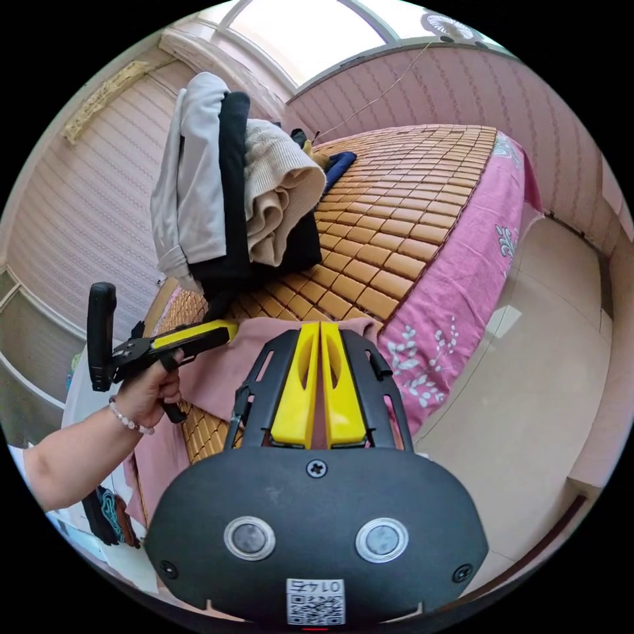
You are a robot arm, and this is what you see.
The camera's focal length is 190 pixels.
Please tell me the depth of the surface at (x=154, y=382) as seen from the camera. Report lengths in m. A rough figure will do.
0.18 metres
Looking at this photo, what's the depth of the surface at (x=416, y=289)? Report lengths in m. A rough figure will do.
0.16 metres
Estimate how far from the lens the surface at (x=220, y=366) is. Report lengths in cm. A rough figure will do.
26 centimetres
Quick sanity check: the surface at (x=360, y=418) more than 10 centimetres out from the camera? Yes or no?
no
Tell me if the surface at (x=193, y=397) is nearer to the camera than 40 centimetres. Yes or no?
yes
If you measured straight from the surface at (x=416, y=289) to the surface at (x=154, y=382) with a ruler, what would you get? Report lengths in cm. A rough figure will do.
33 centimetres
